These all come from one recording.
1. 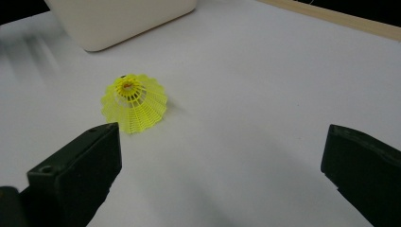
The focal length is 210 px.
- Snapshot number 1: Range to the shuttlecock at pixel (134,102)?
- Maybe 0.248 m.
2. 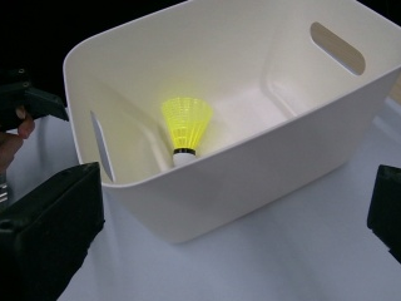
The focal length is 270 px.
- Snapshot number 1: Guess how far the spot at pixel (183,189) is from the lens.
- The camera is 0.175 m from the spot at pixel (183,189).
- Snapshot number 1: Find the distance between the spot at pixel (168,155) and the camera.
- Roughly 0.200 m.
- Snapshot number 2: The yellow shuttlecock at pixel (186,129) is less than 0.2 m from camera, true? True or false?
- false
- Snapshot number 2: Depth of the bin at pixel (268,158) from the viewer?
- I'd estimate 0.200 m.
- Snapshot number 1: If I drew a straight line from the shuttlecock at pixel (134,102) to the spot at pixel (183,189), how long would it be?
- It's about 0.125 m.
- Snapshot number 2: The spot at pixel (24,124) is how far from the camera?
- Looks like 0.289 m.
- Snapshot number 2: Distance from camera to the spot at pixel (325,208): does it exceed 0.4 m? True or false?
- false
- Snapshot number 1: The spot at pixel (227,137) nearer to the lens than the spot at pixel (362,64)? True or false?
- true
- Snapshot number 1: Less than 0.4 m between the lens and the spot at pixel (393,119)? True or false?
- true
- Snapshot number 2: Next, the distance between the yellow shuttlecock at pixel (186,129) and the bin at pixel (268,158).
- I'd say 0.148 m.
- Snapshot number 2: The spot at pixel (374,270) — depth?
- About 0.244 m.
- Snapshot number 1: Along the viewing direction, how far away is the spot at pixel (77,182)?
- The depth is 0.063 m.
